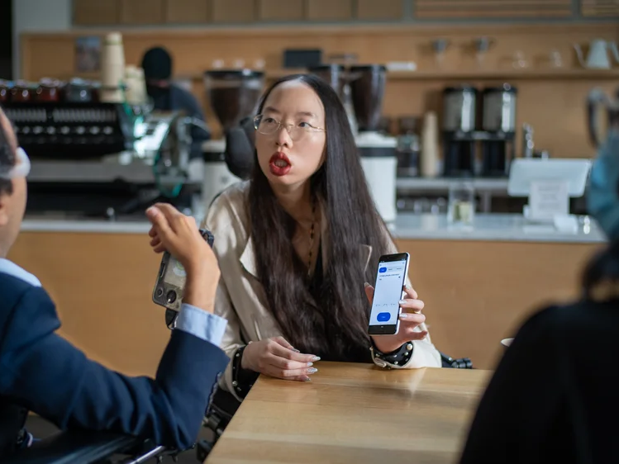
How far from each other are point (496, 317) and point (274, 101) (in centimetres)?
148

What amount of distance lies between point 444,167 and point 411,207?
1068mm

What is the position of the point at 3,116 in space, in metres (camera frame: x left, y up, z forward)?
(0.43, 0.16, 1.12)

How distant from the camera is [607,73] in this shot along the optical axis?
6.09 m

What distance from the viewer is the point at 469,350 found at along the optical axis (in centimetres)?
298

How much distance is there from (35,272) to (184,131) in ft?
2.74

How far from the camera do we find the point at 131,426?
1.14 meters

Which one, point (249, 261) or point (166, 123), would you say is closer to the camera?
point (249, 261)

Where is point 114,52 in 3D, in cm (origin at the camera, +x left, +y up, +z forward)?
(85, 78, 348)

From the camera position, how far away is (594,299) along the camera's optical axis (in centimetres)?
75

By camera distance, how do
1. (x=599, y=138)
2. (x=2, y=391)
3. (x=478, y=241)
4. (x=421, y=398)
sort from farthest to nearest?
(x=478, y=241), (x=421, y=398), (x=2, y=391), (x=599, y=138)

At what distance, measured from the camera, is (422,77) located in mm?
6405

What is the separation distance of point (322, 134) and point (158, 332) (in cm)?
151

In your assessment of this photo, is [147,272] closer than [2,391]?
No

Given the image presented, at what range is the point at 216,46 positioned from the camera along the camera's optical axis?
6.61 m

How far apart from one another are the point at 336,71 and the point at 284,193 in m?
1.29

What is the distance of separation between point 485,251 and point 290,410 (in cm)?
175

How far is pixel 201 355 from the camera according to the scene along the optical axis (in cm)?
118

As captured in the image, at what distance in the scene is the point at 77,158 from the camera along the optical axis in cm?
336

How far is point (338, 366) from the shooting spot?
168 cm

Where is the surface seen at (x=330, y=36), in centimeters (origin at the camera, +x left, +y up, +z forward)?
(-17, 158, 646)

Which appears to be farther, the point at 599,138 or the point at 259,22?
the point at 259,22

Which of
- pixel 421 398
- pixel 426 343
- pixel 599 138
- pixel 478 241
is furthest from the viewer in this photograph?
pixel 478 241
